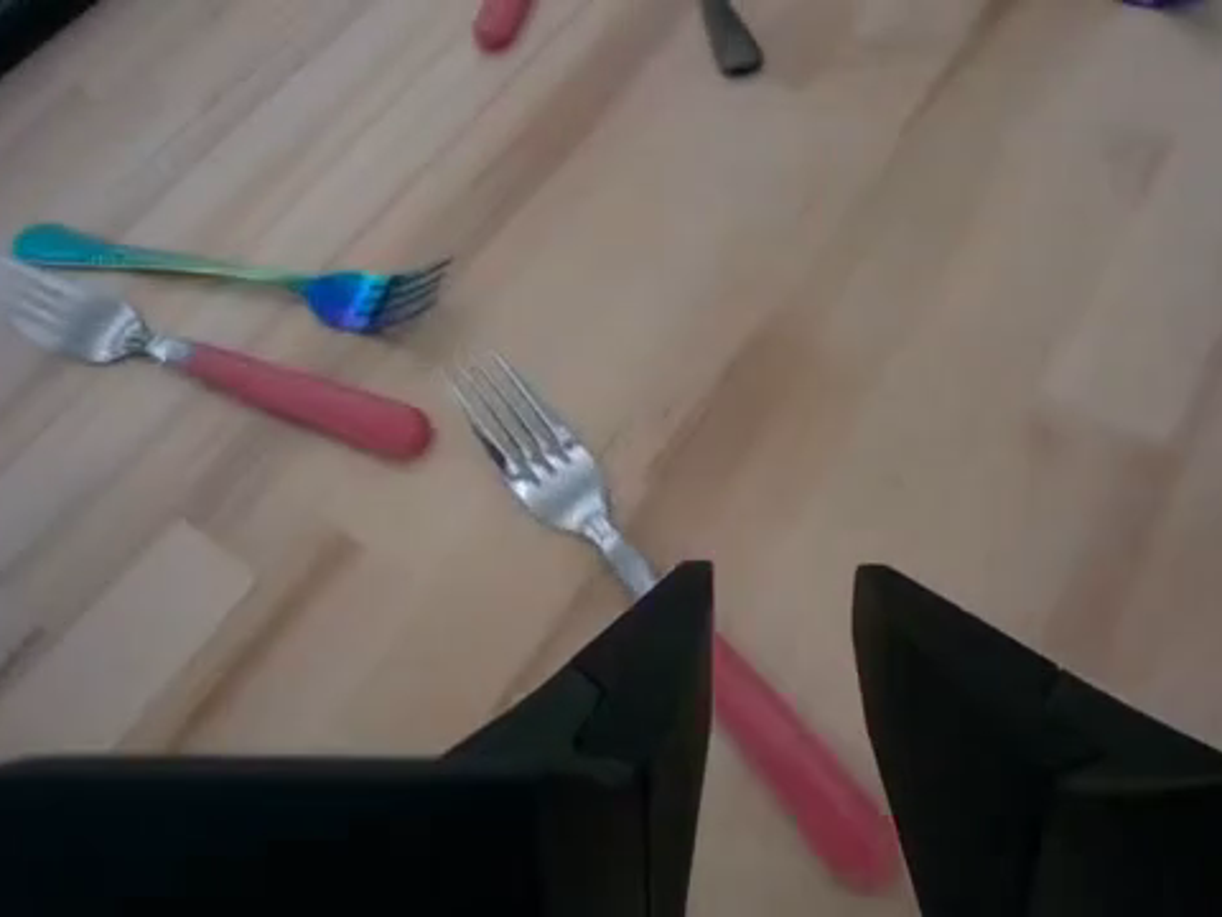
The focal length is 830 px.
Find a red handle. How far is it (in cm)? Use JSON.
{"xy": [843, 824], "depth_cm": 21.7}
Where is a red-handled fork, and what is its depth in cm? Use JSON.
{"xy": [72, 319], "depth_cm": 31.7}
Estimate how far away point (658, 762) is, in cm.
6.2
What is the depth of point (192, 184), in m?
0.346
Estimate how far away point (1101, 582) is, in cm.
24.7
